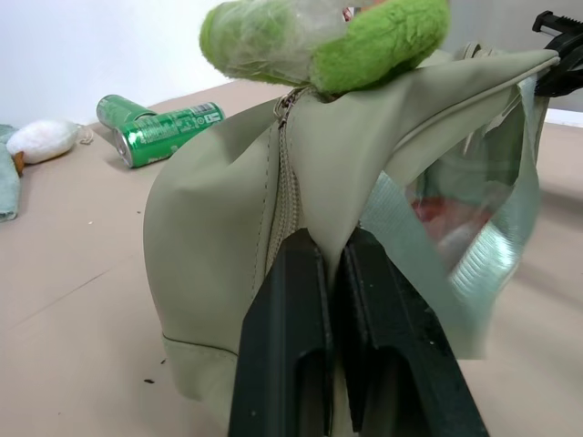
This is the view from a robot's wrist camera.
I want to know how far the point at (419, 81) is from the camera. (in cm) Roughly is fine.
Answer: 11 centimetres.
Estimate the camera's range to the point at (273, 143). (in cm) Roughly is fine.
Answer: 11 centimetres.
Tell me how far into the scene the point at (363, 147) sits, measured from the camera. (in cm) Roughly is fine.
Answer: 9 centimetres.
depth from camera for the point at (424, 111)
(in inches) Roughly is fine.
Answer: 5 inches.
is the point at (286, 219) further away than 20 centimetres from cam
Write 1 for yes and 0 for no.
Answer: 0
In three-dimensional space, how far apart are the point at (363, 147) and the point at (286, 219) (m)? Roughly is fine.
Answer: 0.03 metres.
